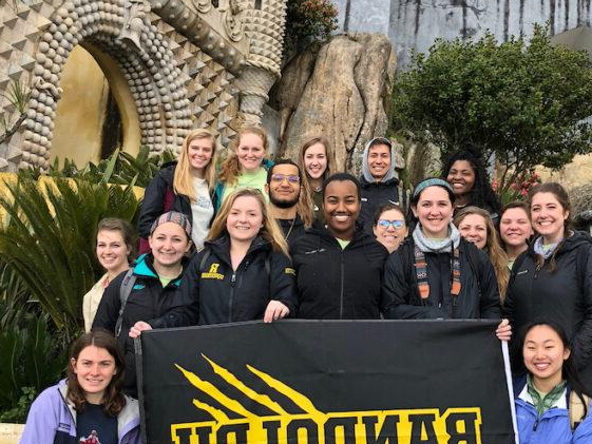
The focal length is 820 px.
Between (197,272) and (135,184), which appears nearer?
(197,272)

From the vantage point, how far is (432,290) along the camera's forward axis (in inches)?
165

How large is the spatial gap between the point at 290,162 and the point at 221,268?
2.75 feet

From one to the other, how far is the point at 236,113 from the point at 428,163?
4813 millimetres

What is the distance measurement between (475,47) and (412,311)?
1497 centimetres

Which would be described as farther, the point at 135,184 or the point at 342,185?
the point at 135,184

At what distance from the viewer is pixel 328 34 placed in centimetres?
2055

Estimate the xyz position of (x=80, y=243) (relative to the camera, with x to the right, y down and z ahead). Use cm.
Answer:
(-158, 16, 614)

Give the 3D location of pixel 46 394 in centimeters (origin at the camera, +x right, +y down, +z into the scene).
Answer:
(-115, 80, 387)

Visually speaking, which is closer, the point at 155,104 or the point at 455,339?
the point at 455,339

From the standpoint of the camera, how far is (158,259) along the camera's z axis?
438cm

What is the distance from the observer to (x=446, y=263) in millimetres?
4264

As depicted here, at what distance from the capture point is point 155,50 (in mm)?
13658

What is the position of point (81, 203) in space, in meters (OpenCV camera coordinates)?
(-1.62, -0.14, 6.31)

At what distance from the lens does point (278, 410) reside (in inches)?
154

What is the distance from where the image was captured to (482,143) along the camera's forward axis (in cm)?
1756

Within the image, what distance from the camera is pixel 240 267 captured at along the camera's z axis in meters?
4.19

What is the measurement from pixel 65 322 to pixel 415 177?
538 inches

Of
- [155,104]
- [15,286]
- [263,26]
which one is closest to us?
[15,286]

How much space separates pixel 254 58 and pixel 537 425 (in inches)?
547

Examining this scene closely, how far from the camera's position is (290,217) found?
4712 millimetres

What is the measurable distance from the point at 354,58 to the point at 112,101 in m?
6.98

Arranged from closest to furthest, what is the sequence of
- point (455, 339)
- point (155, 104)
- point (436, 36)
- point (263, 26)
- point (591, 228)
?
point (455, 339) → point (591, 228) → point (155, 104) → point (263, 26) → point (436, 36)
